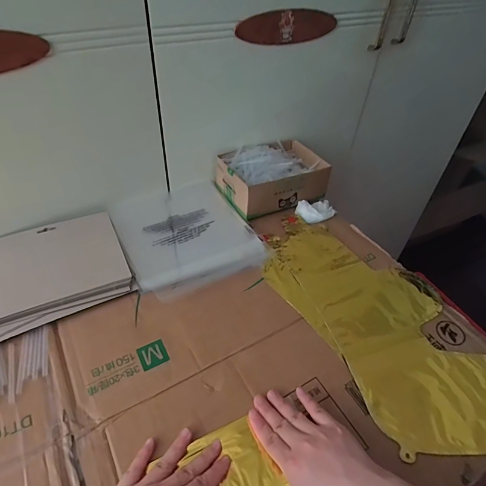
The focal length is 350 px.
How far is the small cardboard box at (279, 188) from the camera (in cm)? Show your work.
Edge pixels: (222, 194), (329, 163)
True size ~ 20.9 cm
Apparent size = sqrt((329 - 222)**2 + (194 - 163)**2) = 111 px
Distance from the camera = focal length * true size / apparent size = 350 * 20.9 / 111 = 65.9 cm
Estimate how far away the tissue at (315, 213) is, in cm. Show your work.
Edge pixels: (294, 213), (336, 211)
True size ~ 7.6 cm
Apparent size = sqrt((336 - 294)**2 + (213 - 211)**2) = 42 px
Distance from the camera = focal length * true size / apparent size = 350 * 7.6 / 42 = 63.3 cm
